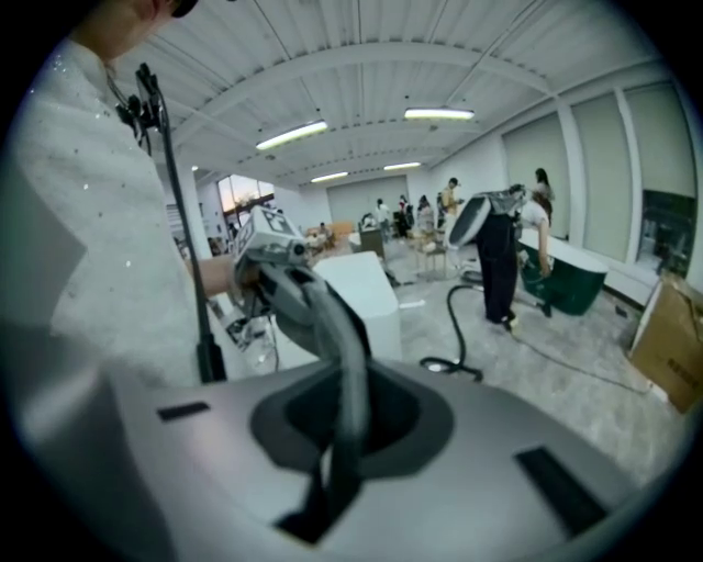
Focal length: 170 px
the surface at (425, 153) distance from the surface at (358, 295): 564.4 centimetres
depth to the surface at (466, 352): 105.5 centimetres
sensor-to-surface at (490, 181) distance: 300.2 centimetres
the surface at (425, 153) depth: 430.3 centimetres
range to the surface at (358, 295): 103.2 centimetres
